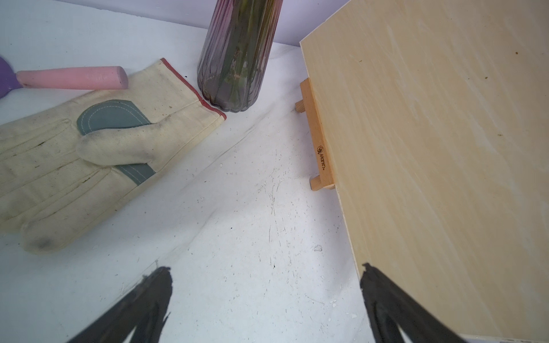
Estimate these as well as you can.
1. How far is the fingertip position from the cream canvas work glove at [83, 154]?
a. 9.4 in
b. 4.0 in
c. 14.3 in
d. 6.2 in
a
